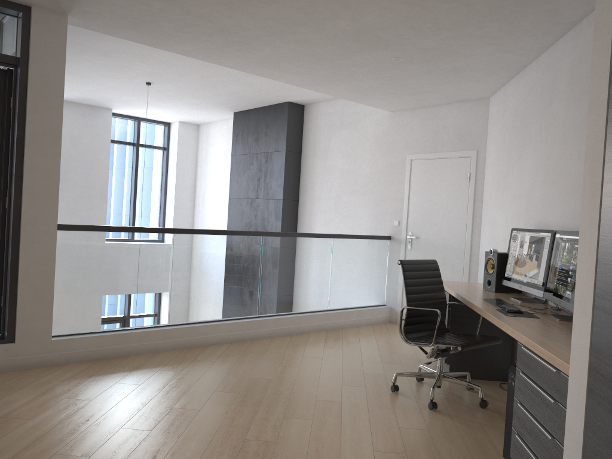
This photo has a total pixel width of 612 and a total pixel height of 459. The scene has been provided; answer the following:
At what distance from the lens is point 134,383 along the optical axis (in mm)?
3818

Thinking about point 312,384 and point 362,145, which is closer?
point 312,384

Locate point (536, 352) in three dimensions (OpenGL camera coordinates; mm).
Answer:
(1055, -565, -2426)

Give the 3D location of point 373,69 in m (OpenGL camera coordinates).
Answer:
(0.64, 1.51, -4.98)

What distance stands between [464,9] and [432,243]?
328 cm

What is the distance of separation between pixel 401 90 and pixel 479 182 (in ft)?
4.37

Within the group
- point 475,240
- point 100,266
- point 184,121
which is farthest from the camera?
point 184,121

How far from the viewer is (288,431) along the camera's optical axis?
312cm

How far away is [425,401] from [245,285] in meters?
2.26

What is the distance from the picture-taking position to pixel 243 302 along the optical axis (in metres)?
5.39

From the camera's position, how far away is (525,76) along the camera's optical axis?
15.3ft

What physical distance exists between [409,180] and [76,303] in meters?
4.08

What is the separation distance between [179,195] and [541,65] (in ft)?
24.9

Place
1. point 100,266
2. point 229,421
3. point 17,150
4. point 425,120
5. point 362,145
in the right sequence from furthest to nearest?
1. point 362,145
2. point 425,120
3. point 100,266
4. point 17,150
5. point 229,421

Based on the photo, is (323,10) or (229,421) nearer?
(229,421)

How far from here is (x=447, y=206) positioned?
243 inches

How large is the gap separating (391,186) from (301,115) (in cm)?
214

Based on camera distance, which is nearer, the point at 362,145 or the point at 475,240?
the point at 475,240

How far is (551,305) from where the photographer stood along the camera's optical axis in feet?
12.3

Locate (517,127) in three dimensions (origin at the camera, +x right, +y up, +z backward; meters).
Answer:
(1.91, 0.93, -4.78)

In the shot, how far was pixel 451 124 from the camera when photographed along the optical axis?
6171 mm

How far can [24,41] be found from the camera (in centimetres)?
390

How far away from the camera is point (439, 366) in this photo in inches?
155
